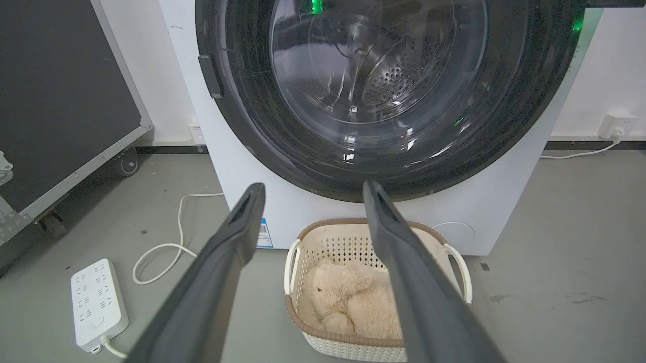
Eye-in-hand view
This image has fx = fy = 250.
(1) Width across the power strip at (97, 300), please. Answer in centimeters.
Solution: 11.6
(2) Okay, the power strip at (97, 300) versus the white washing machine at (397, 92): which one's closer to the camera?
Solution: white washing machine
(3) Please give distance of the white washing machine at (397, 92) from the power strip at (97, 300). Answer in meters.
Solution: 0.803
